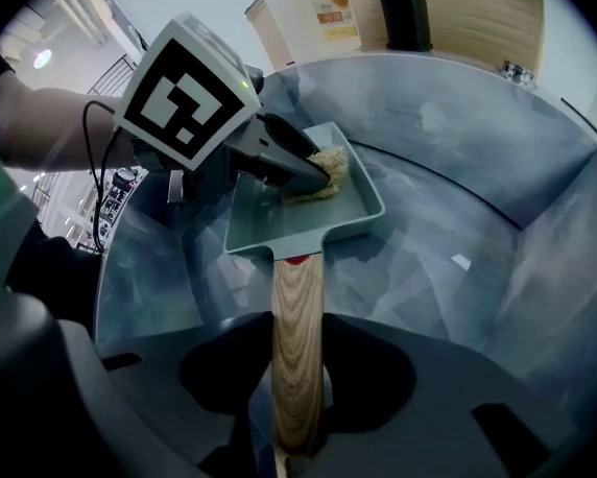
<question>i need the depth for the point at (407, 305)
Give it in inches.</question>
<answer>Depth: 4.4in.</answer>
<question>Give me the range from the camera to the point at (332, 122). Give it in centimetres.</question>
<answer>Roughly 21.7cm.</answer>
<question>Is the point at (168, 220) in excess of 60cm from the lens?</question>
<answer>No</answer>
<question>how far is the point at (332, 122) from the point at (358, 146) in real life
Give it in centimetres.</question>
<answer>Just about 5.7cm.</answer>
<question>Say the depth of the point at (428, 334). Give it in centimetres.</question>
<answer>About 9.4cm.</answer>
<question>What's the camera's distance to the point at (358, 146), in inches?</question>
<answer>It's about 8.9in away.</answer>
